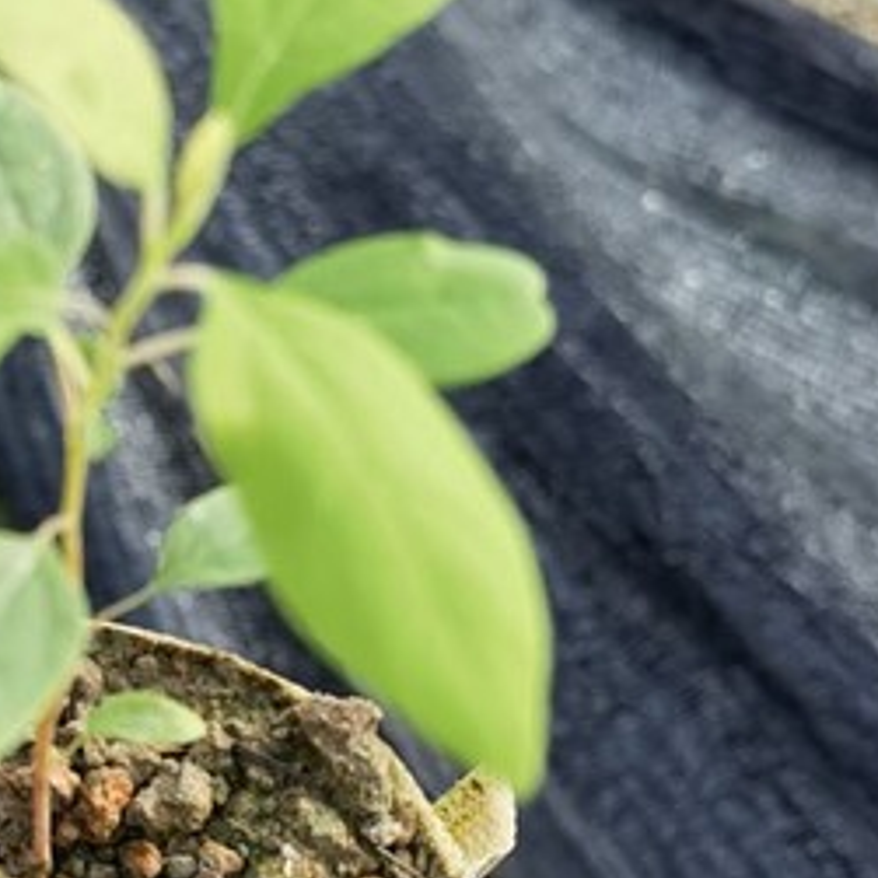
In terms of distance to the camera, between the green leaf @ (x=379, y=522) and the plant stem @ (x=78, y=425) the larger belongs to the plant stem.
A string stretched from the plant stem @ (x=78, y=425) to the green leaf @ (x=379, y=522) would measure 2.0 inches.
